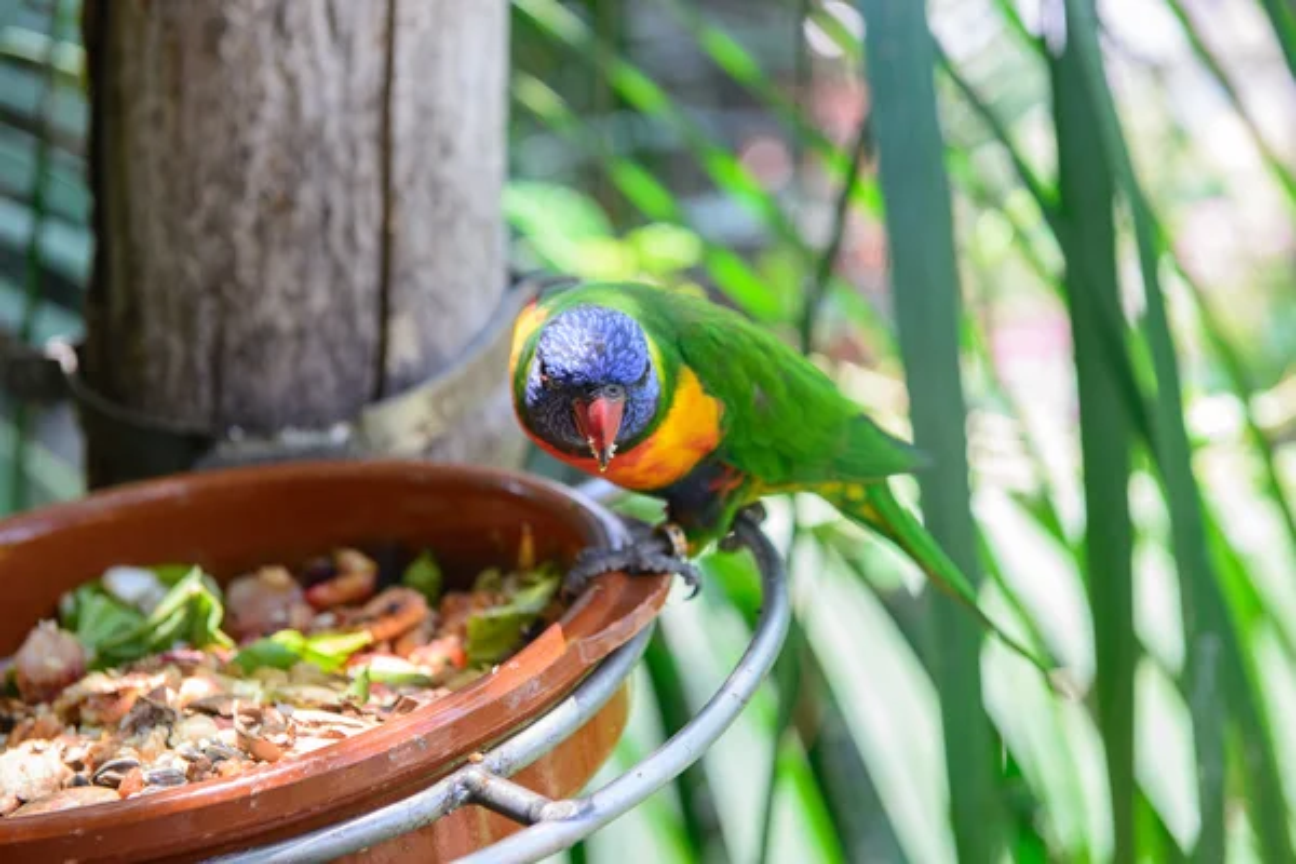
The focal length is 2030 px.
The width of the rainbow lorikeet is 0.071 m.
